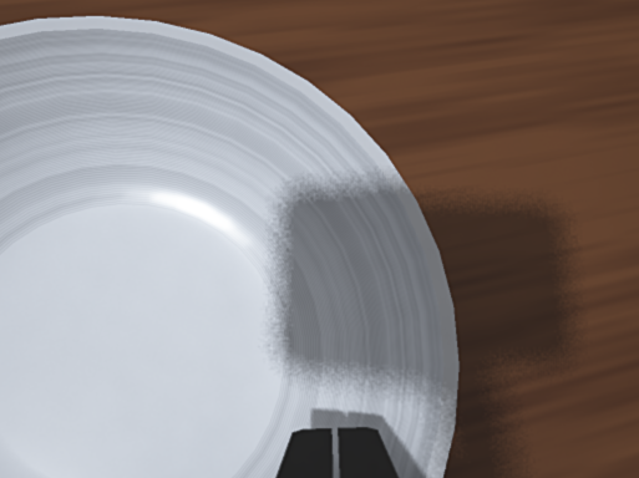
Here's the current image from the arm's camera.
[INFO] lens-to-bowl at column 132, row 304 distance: 13.2 centimeters
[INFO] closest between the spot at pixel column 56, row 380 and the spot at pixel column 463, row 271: The spot at pixel column 56, row 380
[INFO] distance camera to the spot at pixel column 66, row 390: 12.4 centimeters
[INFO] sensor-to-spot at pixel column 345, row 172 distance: 12.7 centimeters
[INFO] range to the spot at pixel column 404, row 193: 12.0 centimeters
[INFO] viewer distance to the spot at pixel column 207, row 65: 12.6 centimeters
